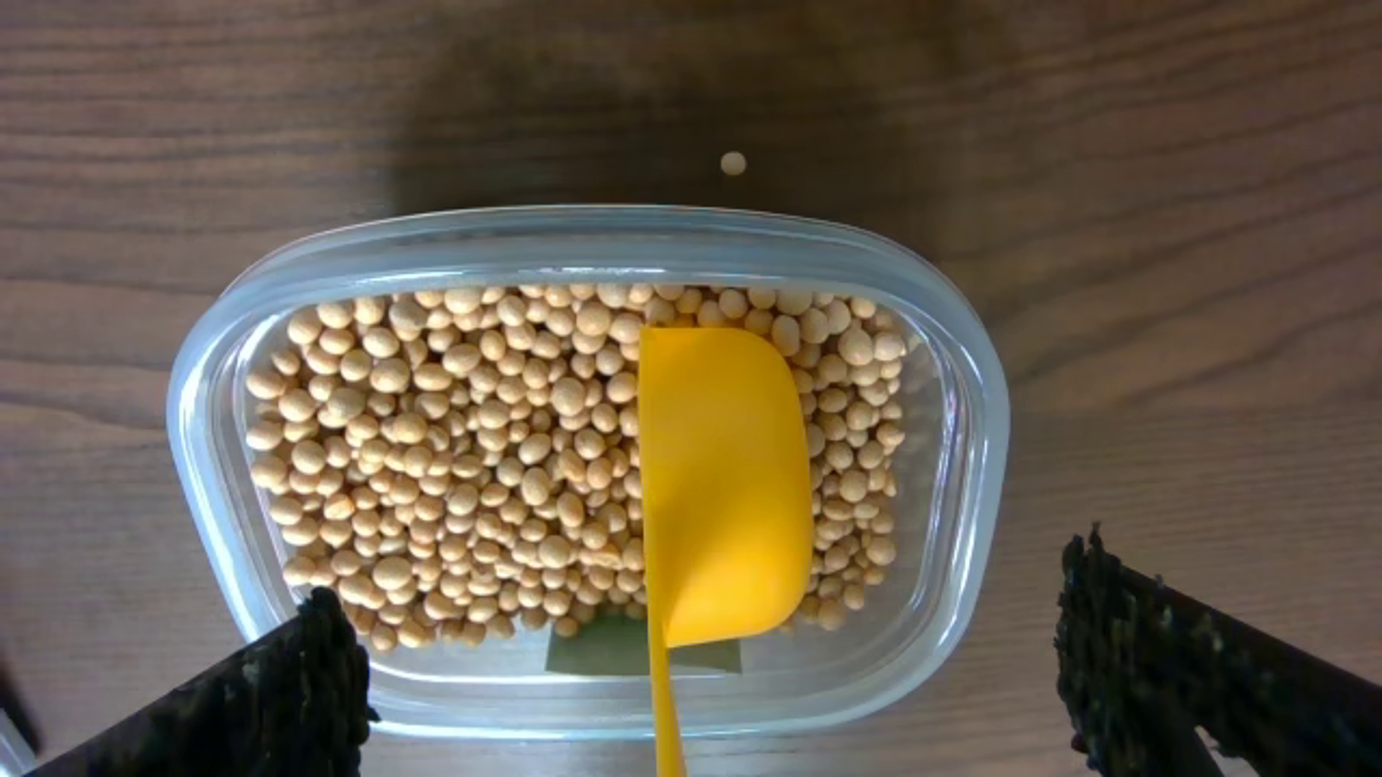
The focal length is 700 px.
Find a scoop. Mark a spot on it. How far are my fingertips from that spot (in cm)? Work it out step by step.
Where the fingertips would meet: pixel (683, 642), depth ≈ 9.5 cm
Scoop: pixel (722, 430), depth ≈ 13.0 cm
Forward = object depth - fingertip depth = 13.0 - 9.5 = 3.5 cm
Right of the fingertips ≈ 0.7 cm
Down from the fingertips ≈ -2.6 cm
Distance = sqrt(forward^2 + right^2 + down^2) = sqrt(3.5^2 + 0.7^2 + (-2.6)^2) = 4.4 cm
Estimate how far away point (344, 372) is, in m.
0.138
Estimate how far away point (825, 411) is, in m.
0.155
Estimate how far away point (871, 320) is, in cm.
14.8
